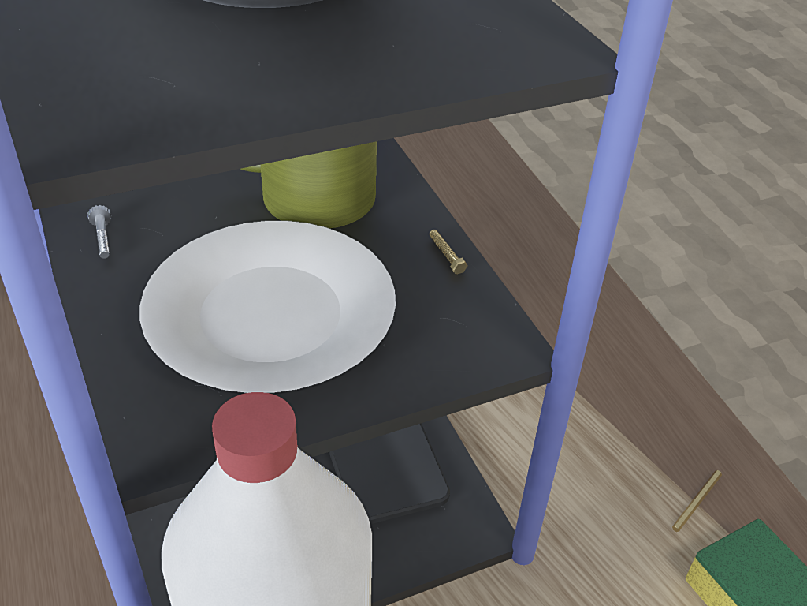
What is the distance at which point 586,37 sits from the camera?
0.405 metres

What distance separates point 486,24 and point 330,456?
1.246ft

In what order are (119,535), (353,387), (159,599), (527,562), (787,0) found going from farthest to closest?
(787,0) > (527,562) > (159,599) > (353,387) > (119,535)

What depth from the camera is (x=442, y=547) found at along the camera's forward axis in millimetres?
634

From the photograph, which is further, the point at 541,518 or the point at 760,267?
the point at 760,267

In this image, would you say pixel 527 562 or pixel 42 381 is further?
pixel 527 562

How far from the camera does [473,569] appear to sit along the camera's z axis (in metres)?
0.628

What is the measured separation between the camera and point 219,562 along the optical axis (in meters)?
0.342

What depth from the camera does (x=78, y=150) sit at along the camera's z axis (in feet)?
1.063

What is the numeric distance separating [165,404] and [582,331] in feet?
0.742

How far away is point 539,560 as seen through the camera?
641 millimetres

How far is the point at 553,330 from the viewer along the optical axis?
817 millimetres

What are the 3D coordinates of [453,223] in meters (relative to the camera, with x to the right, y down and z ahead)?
(0.034, -0.053, 0.605)

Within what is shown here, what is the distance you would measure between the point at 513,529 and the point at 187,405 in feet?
0.915

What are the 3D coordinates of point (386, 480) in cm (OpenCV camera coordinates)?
(-1.3, 13.1, 66.5)

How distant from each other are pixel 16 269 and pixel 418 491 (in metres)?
0.400

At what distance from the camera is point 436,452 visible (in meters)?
0.696

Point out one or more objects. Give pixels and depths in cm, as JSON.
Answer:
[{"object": "plate", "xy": [267, 306], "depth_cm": 53.3}]
